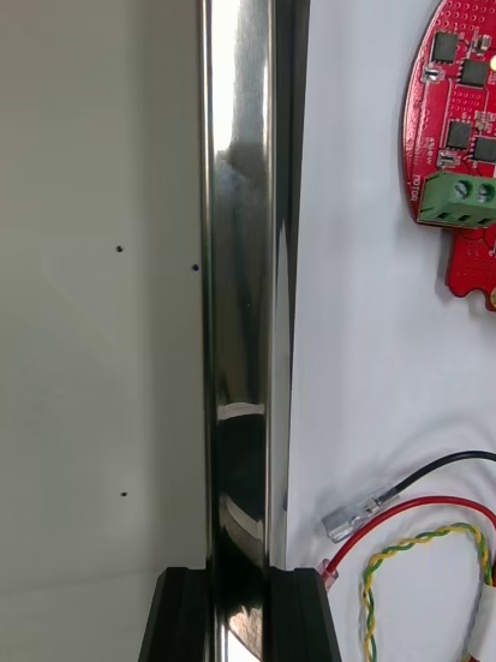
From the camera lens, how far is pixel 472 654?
167 mm

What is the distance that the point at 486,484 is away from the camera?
157mm

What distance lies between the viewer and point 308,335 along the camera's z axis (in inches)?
5.48

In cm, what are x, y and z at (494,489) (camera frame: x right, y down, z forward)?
(8.3, 5.4, 15.8)

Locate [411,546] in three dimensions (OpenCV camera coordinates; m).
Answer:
(0.055, 0.073, 0.157)

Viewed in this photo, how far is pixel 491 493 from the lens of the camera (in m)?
0.158

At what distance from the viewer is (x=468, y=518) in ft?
0.522

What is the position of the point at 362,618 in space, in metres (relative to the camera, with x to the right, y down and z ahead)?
(0.039, 0.099, 0.158)

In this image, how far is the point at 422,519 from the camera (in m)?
0.156

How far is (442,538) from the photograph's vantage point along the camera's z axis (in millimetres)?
158

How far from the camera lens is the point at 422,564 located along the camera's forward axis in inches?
6.24

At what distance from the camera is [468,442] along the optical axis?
154 mm
